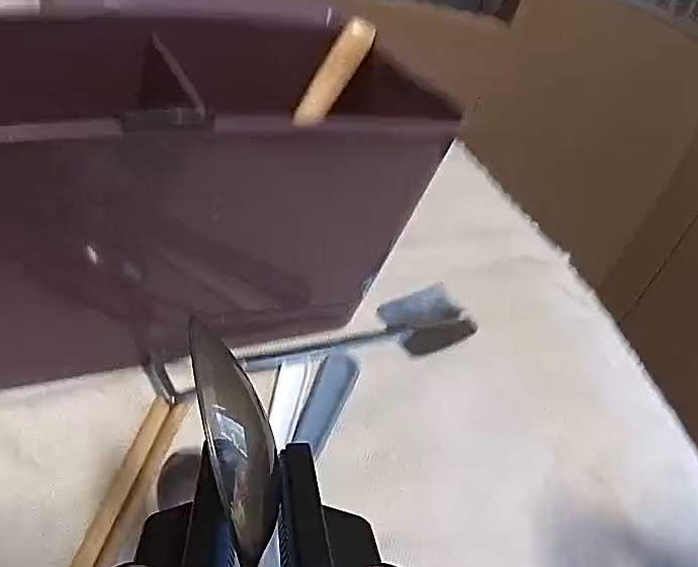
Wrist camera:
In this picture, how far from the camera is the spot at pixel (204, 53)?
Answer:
21.9 centimeters
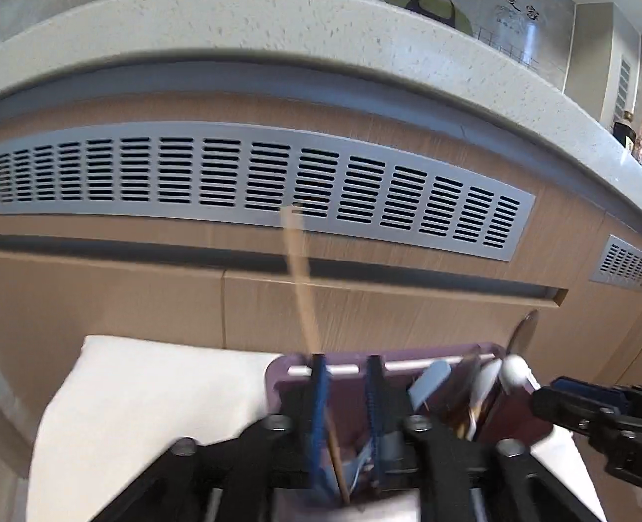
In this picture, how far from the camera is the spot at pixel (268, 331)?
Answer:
30.1 centimeters
